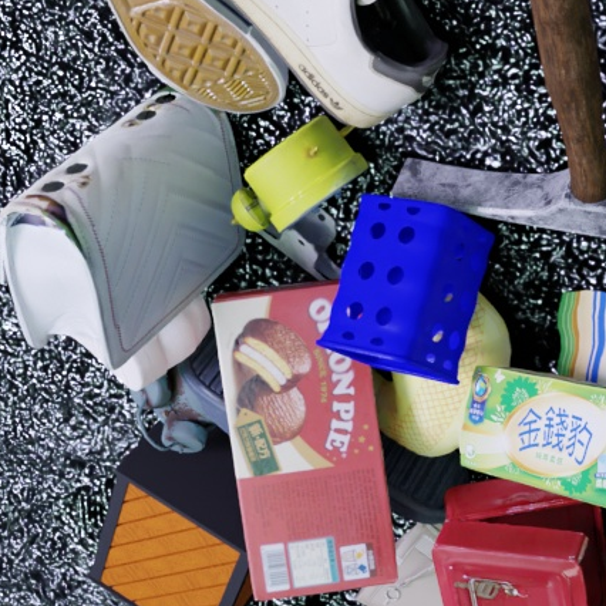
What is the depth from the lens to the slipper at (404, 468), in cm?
110.0
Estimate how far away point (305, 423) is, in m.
0.978
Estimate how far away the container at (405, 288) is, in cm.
93.1
